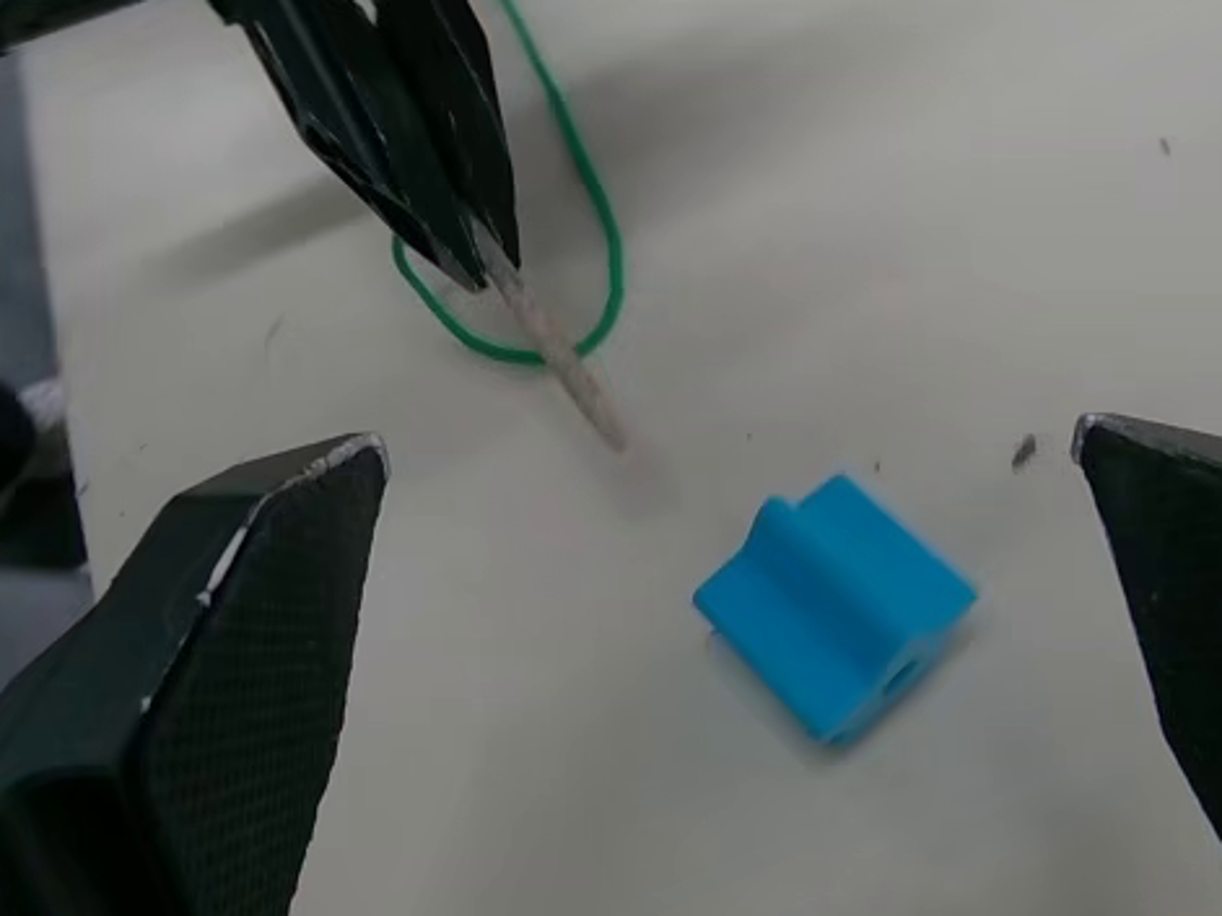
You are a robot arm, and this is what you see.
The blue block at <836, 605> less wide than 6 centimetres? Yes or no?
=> Yes
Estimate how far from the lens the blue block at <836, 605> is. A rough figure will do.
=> 15 centimetres
